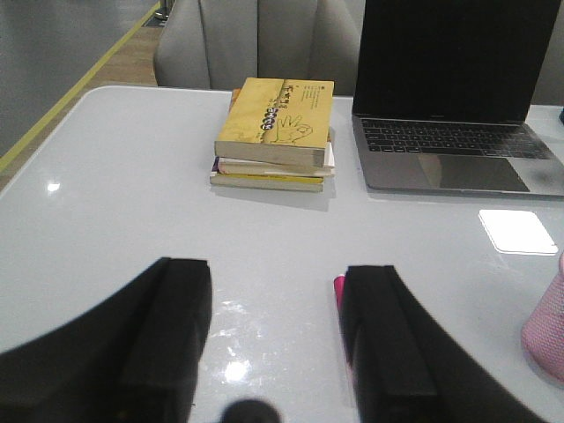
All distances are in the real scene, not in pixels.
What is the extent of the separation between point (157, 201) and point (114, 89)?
0.353 m

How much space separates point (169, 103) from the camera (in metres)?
0.773

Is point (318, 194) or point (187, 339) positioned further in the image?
point (318, 194)

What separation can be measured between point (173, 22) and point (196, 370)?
98.1 centimetres

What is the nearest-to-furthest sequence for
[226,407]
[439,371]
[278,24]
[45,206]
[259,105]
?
[439,371], [226,407], [45,206], [259,105], [278,24]

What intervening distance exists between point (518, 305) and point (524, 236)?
0.384 ft

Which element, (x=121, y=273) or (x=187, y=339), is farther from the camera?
(x=121, y=273)

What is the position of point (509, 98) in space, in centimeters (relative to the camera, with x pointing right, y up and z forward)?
(38.4, 15.8, 73.7)

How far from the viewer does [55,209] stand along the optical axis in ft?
1.754

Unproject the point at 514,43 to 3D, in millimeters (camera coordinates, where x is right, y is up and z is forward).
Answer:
(369, 236, 695)

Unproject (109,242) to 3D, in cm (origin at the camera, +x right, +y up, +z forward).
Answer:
(-19.7, -5.8, 49.4)

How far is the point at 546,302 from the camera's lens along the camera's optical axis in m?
0.383

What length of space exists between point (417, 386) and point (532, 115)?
2.852 ft

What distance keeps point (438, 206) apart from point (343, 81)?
0.520 meters

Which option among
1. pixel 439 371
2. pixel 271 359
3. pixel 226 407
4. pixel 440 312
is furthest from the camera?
pixel 440 312

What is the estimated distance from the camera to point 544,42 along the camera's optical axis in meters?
0.693

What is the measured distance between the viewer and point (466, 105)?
74.2 cm

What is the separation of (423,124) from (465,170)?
0.445 feet

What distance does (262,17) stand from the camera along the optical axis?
102.9 centimetres

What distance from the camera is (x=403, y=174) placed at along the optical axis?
0.613 metres

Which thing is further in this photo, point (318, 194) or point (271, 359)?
point (318, 194)

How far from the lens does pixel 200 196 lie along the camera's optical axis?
568 millimetres

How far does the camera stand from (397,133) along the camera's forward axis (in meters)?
0.706
